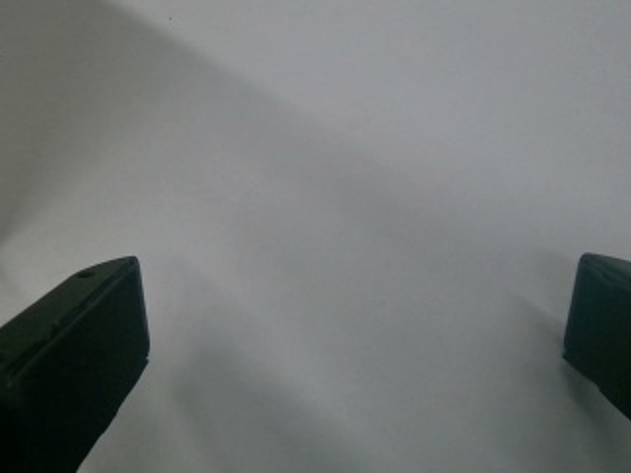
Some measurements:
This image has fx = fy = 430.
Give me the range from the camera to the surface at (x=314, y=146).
The camera is 0.134 m from the surface at (x=314, y=146).
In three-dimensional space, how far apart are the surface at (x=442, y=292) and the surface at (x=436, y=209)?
My estimate is 0.025 m.
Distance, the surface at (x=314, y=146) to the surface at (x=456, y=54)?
~0.062 m
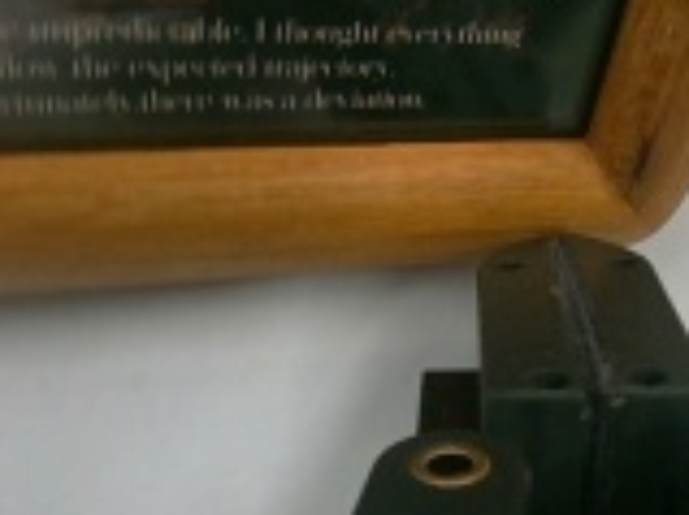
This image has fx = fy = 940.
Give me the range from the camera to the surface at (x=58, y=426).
The camera is 0.103 m from the surface at (x=58, y=426).
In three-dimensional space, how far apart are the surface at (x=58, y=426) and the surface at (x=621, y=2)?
My estimate is 0.076 m.
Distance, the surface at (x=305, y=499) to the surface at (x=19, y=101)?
~0.050 m
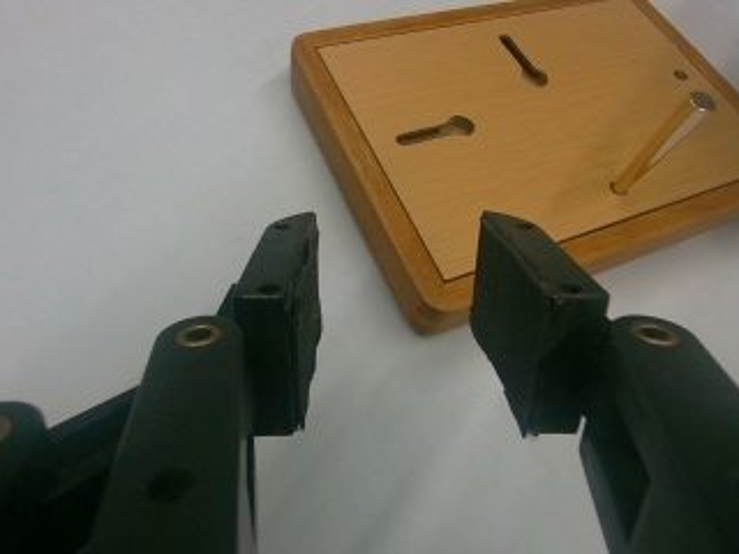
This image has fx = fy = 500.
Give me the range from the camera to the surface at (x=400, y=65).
The camera is 0.192 m from the surface at (x=400, y=65).
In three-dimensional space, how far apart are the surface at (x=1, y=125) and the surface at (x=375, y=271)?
My estimate is 0.142 m.
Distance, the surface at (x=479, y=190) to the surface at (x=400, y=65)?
~0.061 m
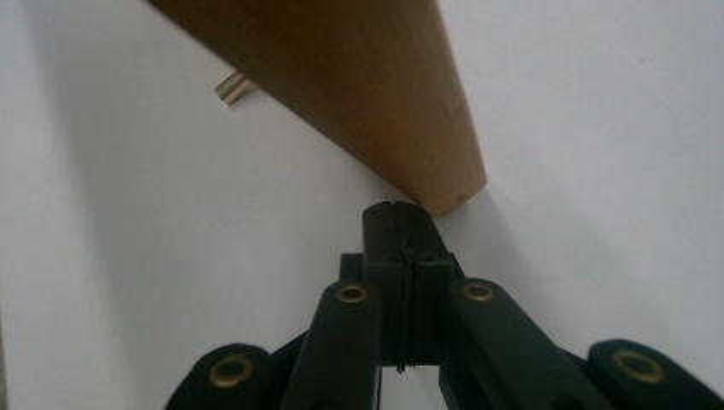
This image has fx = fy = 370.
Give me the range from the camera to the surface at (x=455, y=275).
The camera is 0.079 m from the surface at (x=455, y=275).
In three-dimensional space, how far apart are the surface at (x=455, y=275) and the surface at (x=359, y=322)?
My estimate is 0.026 m.
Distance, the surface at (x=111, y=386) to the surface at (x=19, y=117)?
~0.113 m
